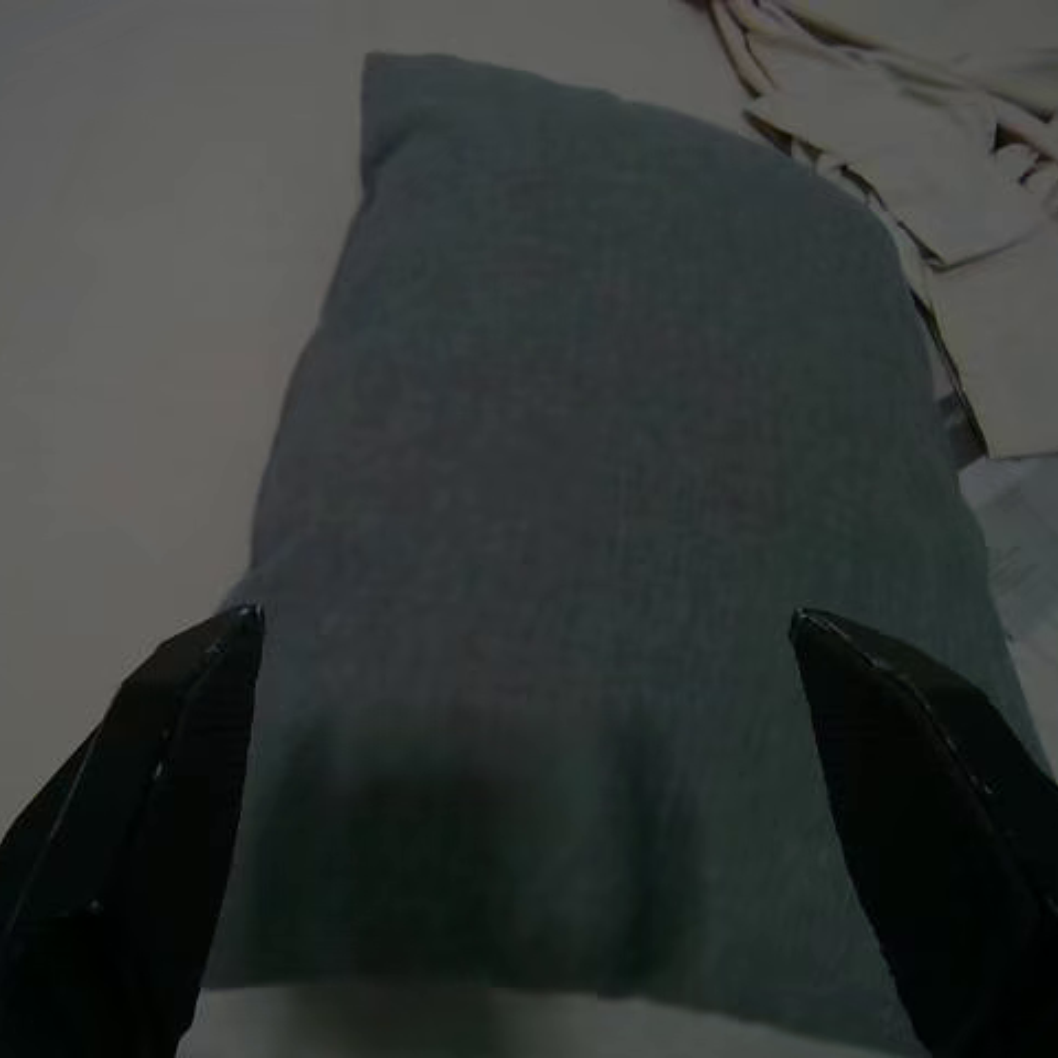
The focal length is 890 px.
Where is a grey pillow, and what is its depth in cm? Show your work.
Location: (631, 505)
Edge pixels: (249, 550), (992, 606)
Apparent size = √((992 - 249)² + (606 - 550)²) = 745 px
Physical size ≈ 21.7 cm
Depth = focal length · physical size / apparent size = 890 · 21.7 / 745 = 25.9 cm
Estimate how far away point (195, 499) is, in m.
0.37
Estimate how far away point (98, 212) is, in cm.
47.3
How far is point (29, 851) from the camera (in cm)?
7.2
